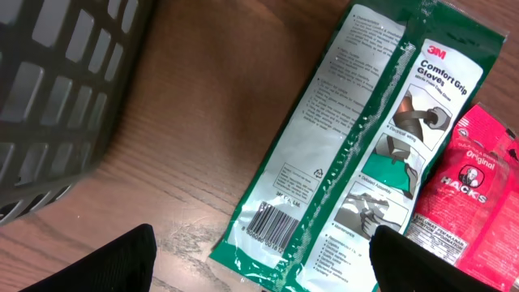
The axial distance from the jaws to the green glove package at <409, 56> is 164 millimetres.
To point right at the green glove package at <409, 56>, the image-frame shift for the gripper is up.
With respect to the fingers, the green glove package at <409, 56> is located on the right.
